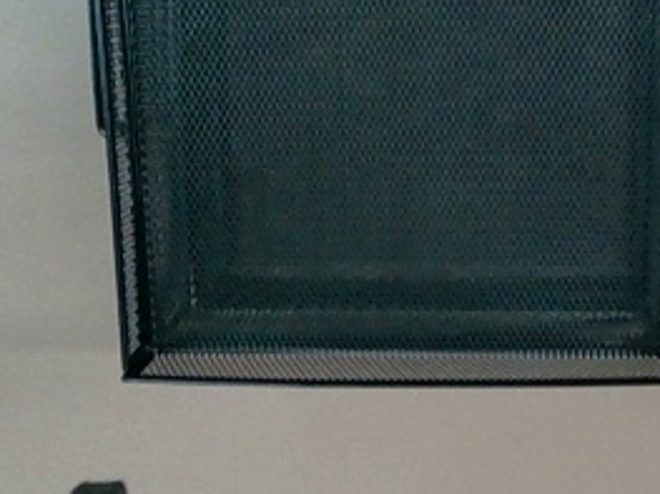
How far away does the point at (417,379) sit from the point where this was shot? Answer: 0.422 meters
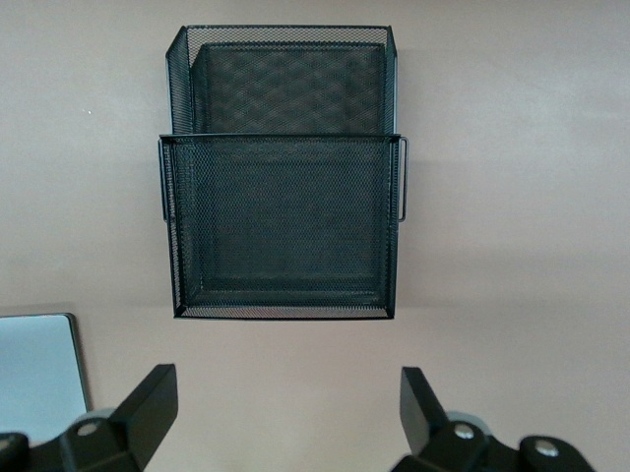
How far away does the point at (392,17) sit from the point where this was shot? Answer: 0.505 meters
